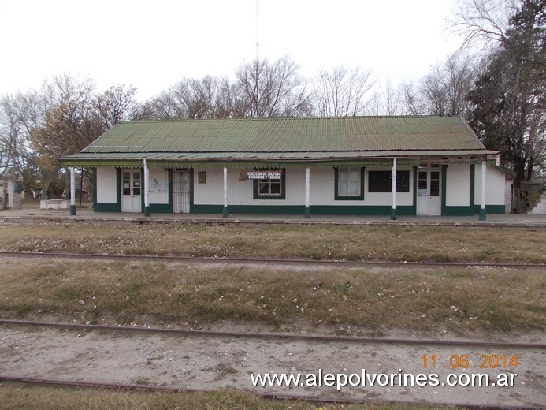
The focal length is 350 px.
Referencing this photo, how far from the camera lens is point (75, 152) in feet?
94.4

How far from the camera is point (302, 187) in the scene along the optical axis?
1755 centimetres

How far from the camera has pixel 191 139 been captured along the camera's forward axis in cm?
1997

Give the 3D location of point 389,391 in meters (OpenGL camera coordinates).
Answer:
(1.20, -1.91, -3.60)

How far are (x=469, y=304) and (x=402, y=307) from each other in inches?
42.2

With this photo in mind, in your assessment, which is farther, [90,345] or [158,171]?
[158,171]

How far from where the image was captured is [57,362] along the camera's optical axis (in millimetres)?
4355

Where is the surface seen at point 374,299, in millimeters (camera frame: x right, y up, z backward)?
(1757, -1627, -6051)

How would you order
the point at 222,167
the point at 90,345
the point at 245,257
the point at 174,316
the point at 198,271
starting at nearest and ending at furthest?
the point at 90,345 → the point at 174,316 → the point at 198,271 → the point at 245,257 → the point at 222,167

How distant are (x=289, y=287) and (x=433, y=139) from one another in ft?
48.5

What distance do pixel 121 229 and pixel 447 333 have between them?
1190 cm

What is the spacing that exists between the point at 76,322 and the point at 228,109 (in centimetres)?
3692

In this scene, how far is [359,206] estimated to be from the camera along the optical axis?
17203mm

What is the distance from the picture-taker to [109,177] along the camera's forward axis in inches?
738

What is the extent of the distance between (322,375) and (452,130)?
18182 mm

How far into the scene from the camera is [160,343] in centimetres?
483

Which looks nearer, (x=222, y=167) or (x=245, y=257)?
(x=245, y=257)

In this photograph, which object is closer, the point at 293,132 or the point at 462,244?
the point at 462,244

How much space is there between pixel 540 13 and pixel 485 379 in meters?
17.3

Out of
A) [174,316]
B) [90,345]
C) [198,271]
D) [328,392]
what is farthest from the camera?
[198,271]

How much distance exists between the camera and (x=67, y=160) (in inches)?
680

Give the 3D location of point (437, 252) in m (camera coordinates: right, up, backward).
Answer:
(4.41, -1.28, -9.37)

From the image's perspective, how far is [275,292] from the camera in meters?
6.36
